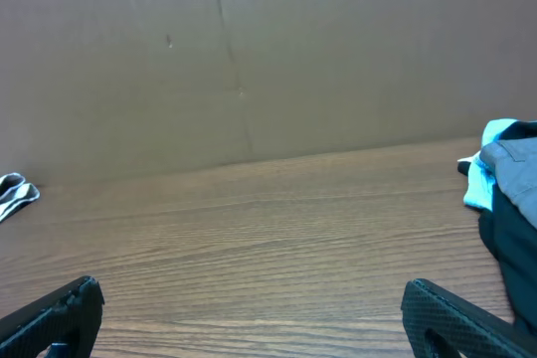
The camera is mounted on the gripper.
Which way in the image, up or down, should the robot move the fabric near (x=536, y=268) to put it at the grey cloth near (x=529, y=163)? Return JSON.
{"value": "up"}
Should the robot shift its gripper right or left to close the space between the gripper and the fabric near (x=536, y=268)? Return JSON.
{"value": "right"}
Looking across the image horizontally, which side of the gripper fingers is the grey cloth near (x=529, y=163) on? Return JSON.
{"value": "right"}
